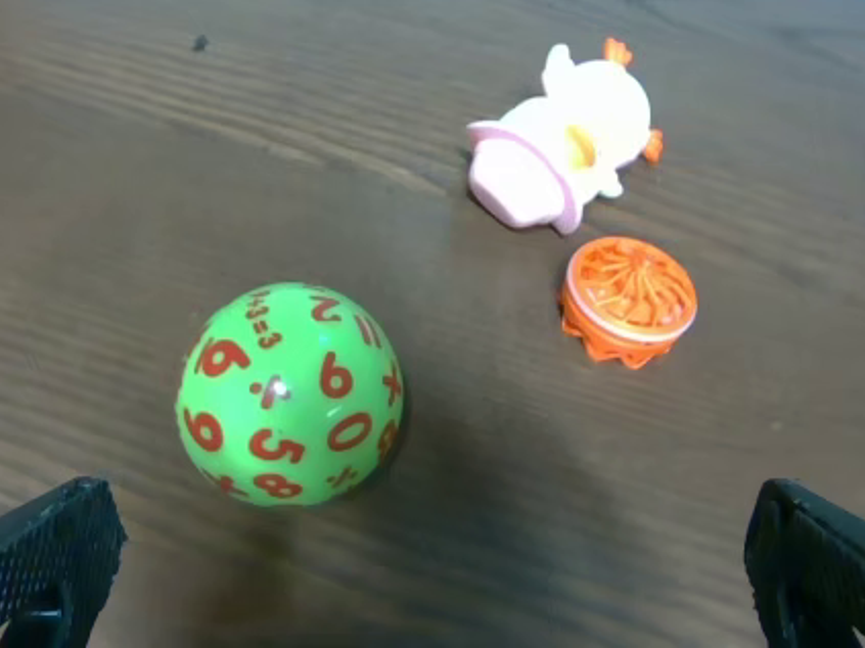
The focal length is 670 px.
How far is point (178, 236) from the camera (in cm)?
27.8
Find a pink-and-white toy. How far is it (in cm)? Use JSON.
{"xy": [551, 154], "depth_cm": 27.4}
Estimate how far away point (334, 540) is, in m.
0.21
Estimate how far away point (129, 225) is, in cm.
27.7
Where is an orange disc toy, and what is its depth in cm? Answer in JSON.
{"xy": [628, 289], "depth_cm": 25.6}
